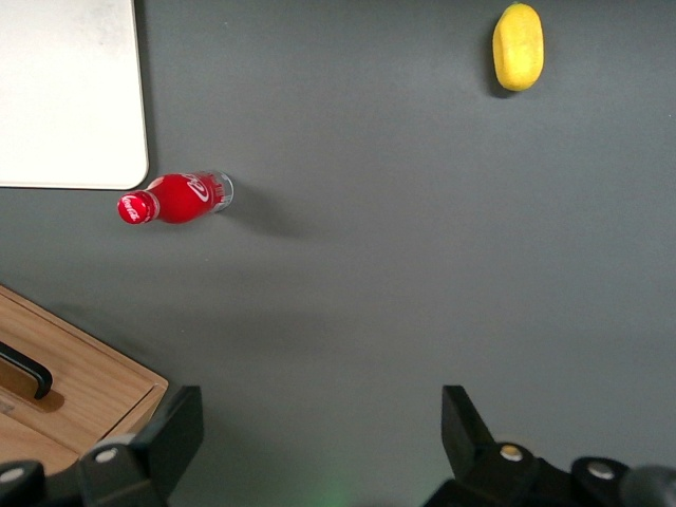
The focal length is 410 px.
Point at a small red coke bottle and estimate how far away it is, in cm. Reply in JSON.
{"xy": [174, 199], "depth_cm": 38.6}
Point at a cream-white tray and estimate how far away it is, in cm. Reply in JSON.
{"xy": [70, 95], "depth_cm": 49.6}
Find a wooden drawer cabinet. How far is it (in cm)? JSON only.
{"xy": [63, 380], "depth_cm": 48.3}
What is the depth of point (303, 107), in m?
0.487
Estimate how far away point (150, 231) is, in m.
0.532
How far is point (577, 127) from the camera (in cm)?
47.9
